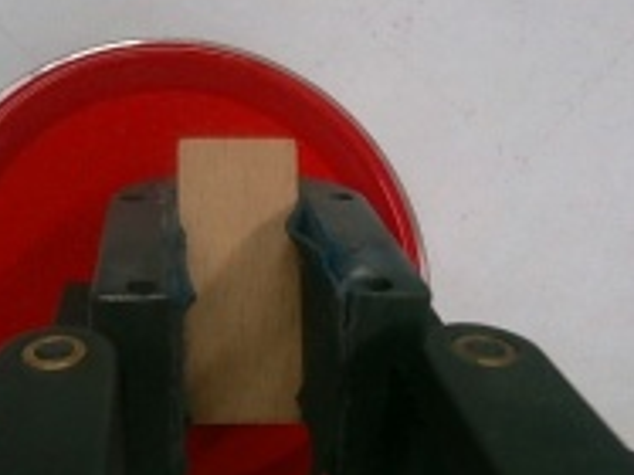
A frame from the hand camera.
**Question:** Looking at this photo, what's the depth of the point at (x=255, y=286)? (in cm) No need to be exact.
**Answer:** 10

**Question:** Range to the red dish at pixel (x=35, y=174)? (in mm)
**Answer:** 107

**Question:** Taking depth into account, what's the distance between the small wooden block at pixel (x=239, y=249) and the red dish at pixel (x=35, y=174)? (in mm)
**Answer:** 35

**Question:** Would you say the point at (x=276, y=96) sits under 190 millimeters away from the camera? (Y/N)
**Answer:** Y

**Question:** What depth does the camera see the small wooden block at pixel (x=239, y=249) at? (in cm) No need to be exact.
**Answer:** 10

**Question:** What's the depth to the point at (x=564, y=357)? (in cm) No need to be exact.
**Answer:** 14

